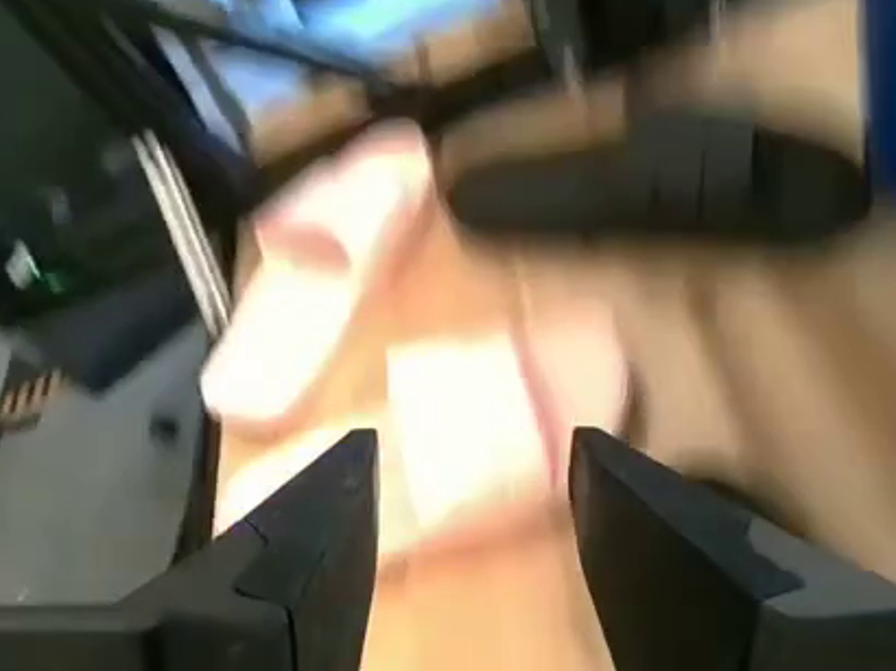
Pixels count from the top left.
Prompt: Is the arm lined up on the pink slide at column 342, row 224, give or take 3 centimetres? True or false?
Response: false

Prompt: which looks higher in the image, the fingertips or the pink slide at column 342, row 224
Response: the pink slide at column 342, row 224

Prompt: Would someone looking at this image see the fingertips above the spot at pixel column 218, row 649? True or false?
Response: true

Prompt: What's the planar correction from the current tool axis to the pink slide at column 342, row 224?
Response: 6.2 centimetres left, then 4.5 centimetres down

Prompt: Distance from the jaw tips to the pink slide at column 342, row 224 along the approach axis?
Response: 39.5 centimetres

